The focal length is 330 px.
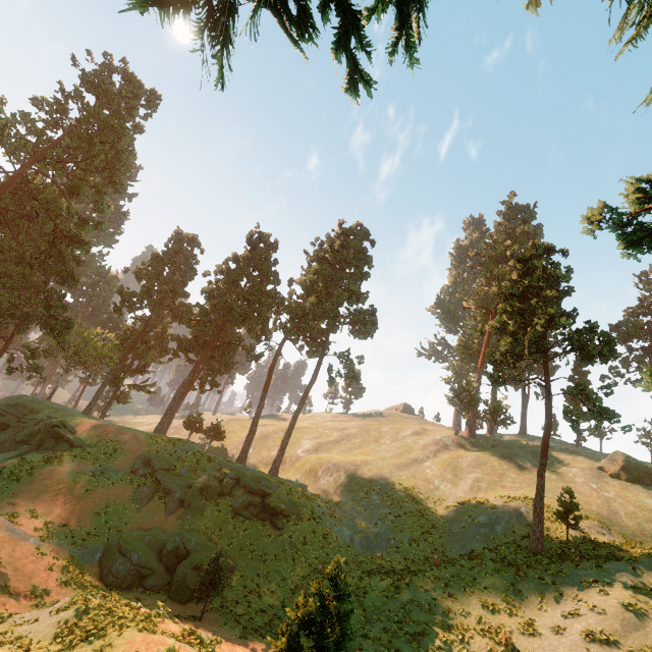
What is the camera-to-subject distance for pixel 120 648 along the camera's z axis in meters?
10.3

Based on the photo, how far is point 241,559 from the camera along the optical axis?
23.9 meters

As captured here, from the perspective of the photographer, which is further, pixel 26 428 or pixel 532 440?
pixel 532 440

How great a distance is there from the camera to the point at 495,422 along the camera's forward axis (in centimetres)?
4869

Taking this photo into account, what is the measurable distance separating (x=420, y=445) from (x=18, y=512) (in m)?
42.3

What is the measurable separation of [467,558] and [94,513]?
26.7 metres

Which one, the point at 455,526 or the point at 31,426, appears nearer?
the point at 455,526

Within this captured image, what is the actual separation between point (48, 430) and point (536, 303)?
149 ft

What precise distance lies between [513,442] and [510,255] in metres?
34.6

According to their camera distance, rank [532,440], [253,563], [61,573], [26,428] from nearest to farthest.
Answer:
[61,573]
[253,563]
[26,428]
[532,440]

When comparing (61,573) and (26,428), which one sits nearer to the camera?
(61,573)

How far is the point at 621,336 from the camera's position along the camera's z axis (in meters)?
56.2

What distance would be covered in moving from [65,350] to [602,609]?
6127 centimetres

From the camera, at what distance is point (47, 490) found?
24906mm

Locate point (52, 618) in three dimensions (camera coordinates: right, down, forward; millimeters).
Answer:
(-9479, 10150, 11297)

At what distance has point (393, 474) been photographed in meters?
37.8

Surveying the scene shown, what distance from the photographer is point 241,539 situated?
24906mm

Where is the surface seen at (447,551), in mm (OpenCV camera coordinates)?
(9645, 17878, 25828)

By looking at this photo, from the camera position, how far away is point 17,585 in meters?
16.3

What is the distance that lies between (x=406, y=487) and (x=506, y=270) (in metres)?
40.5

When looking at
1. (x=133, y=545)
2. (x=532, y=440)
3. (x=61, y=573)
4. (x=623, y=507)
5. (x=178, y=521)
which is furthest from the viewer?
(x=532, y=440)

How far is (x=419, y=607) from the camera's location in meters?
18.2

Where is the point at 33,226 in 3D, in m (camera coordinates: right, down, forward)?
(-38.02, -12.89, 42.31)
